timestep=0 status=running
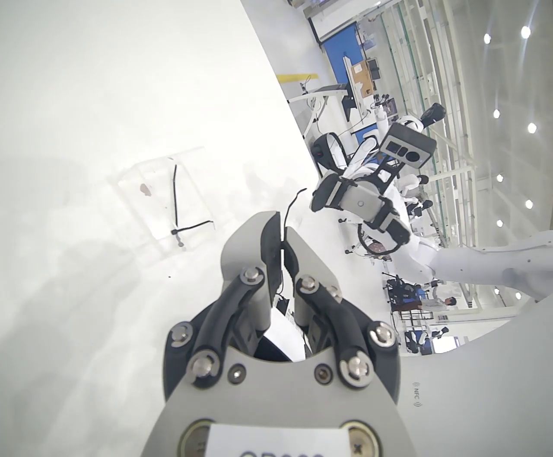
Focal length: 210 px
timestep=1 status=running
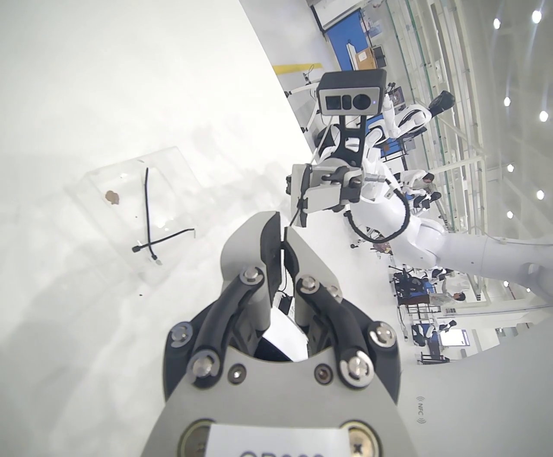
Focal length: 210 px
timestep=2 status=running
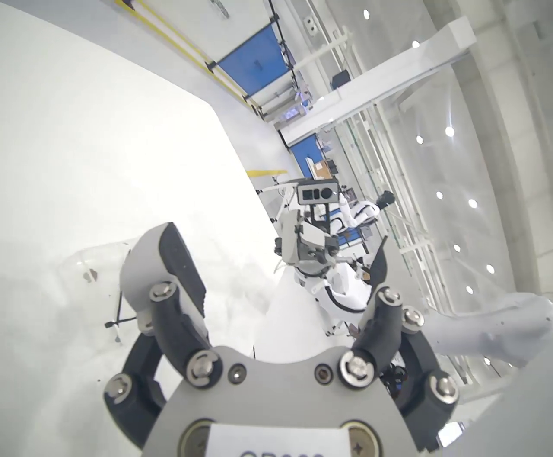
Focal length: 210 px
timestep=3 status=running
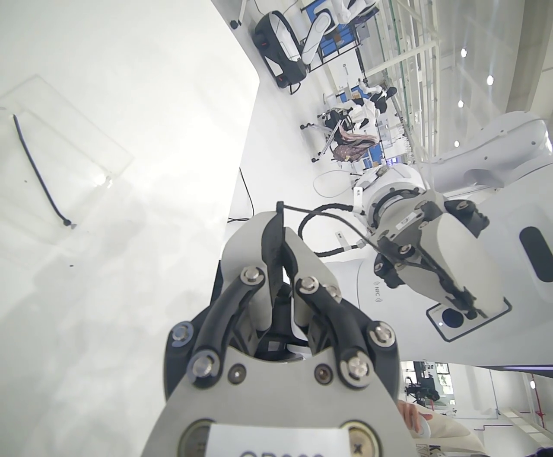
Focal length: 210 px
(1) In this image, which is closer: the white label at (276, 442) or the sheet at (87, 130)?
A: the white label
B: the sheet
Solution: A: the white label
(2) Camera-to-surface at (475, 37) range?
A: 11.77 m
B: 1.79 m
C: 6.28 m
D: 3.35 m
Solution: D: 3.35 m
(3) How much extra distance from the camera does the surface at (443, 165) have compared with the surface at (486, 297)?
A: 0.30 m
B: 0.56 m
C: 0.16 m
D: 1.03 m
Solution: A: 0.30 m
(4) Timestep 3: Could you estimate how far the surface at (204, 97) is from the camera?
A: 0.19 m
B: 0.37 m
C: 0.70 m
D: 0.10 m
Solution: B: 0.37 m
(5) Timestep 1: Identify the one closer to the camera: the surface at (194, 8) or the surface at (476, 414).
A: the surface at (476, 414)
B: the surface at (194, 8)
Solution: A: the surface at (476, 414)
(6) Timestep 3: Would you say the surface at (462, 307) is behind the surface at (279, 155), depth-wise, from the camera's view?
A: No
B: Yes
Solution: A: No
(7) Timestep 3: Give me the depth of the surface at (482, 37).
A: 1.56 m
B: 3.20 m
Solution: B: 3.20 m
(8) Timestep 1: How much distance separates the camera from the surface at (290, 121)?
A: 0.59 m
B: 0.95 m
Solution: A: 0.59 m
